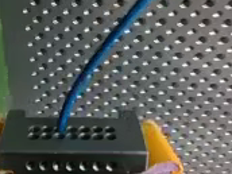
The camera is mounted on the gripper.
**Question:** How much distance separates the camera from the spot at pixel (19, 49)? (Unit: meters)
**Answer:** 0.419 meters

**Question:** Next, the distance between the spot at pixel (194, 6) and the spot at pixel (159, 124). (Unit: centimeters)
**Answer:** 16.2 centimeters

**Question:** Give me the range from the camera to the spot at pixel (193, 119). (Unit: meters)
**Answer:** 0.488 meters

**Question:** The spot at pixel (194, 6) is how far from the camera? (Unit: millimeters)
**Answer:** 385 millimeters

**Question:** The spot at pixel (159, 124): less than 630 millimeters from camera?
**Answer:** yes

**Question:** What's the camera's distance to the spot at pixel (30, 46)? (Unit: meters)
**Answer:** 0.417 meters

